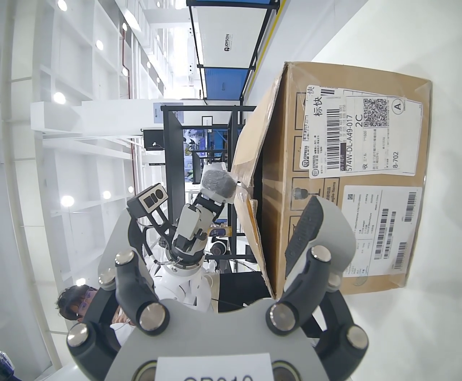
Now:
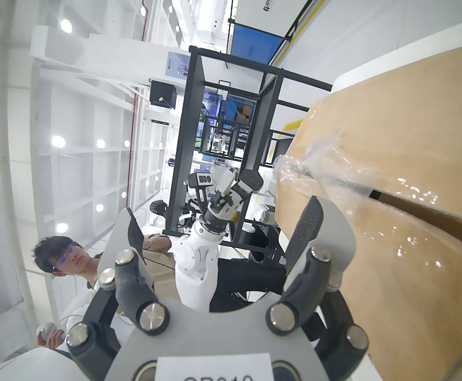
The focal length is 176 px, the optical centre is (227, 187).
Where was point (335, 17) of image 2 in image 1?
[284, 42]
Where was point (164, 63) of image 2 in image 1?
[151, 113]
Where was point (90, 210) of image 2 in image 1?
hidden
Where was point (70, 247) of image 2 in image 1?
[88, 293]
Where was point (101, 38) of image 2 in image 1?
[93, 103]
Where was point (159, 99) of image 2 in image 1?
[153, 144]
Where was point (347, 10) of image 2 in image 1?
[292, 34]
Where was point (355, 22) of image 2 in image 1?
[300, 43]
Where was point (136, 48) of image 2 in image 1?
[125, 106]
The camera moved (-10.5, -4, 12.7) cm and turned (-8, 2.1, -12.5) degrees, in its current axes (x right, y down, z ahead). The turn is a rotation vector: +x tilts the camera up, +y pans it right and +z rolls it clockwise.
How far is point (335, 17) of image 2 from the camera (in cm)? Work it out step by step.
Same point in image 1: (284, 42)
Lens distortion: too large to triangulate
Estimated depth ≈ 155.1 cm
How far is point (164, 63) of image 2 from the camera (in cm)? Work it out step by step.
Same point in image 1: (151, 113)
Lens distortion: too large to triangulate
Estimated depth ≈ 324.6 cm
